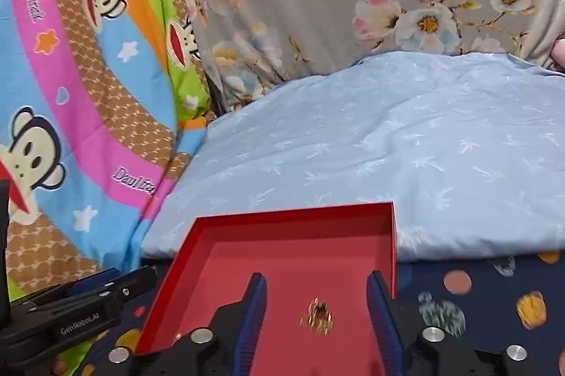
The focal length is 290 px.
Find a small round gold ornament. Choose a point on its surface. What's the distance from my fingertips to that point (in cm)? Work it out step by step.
Where the fingertips would meet: pixel (319, 289), depth: about 12.9 cm
Small round gold ornament: pixel (316, 316), depth: about 26.0 cm
Ahead = object depth - fingertip depth = 26.0 - 12.9 = 13.1 cm
Right of the fingertips: about -0.1 cm
Down from the fingertips: about 6.3 cm
Distance = sqrt(ahead^2 + right^2 + down^2) = sqrt(13.1^2 + (-0.1)^2 + 6.3^2) = 14.5 cm
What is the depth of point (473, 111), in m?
0.53
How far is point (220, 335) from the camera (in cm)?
8.0
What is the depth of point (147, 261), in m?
0.45
